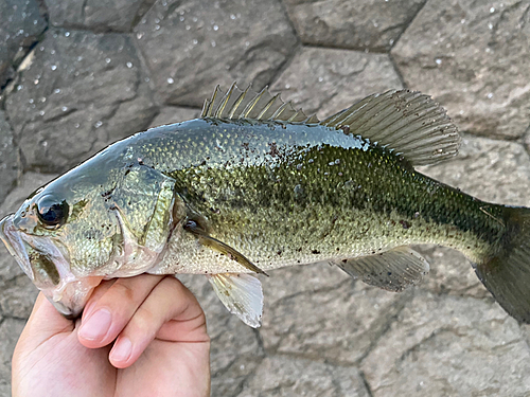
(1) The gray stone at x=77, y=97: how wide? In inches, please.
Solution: 9.4 inches
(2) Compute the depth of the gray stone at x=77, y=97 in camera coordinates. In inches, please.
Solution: 34.2 inches
